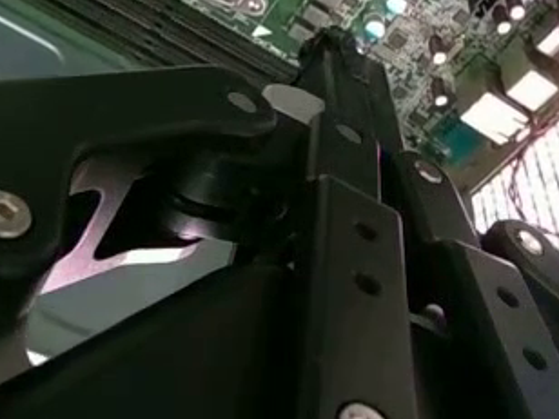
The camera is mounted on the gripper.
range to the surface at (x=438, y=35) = 0.297 m
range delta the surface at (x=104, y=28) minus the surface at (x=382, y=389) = 0.235 m
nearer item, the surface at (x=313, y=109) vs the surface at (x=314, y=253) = the surface at (x=314, y=253)
